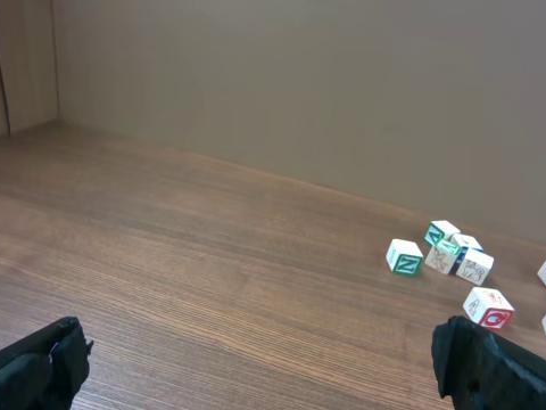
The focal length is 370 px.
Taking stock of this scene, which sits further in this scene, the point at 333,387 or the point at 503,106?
the point at 503,106

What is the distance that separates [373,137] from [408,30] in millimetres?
155

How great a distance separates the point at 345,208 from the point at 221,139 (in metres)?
0.24

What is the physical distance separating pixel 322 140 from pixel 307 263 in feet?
0.80

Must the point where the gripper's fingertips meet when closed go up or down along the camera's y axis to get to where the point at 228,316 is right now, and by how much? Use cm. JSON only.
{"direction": "down", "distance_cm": 6.8}

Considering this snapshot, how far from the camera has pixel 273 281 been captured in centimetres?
39.2

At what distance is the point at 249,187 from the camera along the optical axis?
1.913 feet

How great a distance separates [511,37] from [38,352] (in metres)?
0.59

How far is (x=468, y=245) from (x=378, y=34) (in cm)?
31.0

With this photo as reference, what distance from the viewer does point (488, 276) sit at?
480 mm

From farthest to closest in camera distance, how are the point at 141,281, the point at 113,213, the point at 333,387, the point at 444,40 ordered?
the point at 444,40, the point at 113,213, the point at 141,281, the point at 333,387

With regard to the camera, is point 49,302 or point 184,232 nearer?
point 49,302

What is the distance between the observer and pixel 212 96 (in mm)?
611

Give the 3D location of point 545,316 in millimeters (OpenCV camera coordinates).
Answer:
(301, 122, 409)

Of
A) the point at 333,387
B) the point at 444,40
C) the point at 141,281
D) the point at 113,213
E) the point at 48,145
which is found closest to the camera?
the point at 333,387

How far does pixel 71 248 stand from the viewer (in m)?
0.38

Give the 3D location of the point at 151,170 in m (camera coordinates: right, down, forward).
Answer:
(-0.190, -0.054, 0.574)

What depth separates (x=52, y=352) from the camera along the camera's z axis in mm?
81

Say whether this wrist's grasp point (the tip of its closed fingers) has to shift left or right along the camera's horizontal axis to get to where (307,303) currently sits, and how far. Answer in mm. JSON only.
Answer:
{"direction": "right", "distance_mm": 38}

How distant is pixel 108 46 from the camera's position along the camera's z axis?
0.61 metres

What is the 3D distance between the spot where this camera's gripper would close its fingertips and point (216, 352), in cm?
22.7

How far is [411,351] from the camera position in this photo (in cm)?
34.2

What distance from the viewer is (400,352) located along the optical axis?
338 mm

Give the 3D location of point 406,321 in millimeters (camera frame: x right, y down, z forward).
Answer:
(135, 118, 375)

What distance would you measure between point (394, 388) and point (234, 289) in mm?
167

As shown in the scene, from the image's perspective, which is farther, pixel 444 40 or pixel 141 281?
pixel 444 40

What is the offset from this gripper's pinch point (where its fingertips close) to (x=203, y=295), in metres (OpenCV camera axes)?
(-0.065, 0.053, 0.260)
